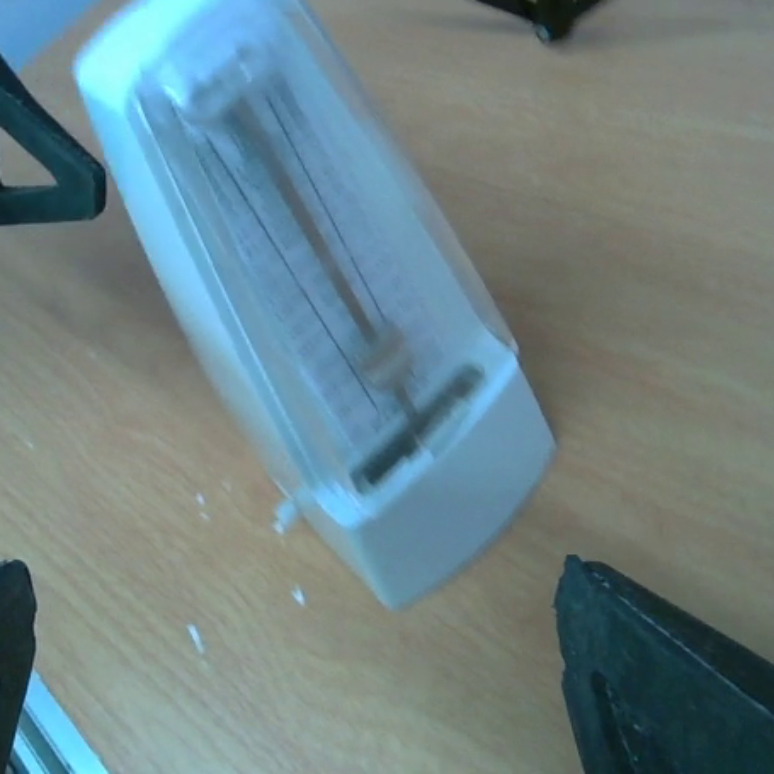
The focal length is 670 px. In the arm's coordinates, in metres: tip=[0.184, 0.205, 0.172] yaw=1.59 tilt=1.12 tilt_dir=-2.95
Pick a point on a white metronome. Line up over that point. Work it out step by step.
White metronome: at (334, 307)
Spot straight below the gripper: (458, 743)
Gap right in the image ~ -0.002 m
Gap up in the image ~ 0.087 m
Image right, in the arm's axes = (cos(yaw), sin(yaw)) = (cos(1.59), sin(1.59)) = (-0.019, 1.000)
Image up, in the arm's axes = (-sin(yaw), cos(yaw)) = (-1.000, -0.019)
Move = gap right * image right + gap up * image up = -0.002 * (-0.019, 1.000) + 0.087 * (-1.000, -0.019) = (-0.087, -0.004) m
Target = tip + move = (0.184, 0.205) + (-0.087, -0.004) = (0.097, 0.201) m
Distance to move = sqrt((-0.087)**2 + (-0.004)**2) = 0.087 m
Lined up before the move (within 0.02 m)? 0.087 >= 0.02, so no
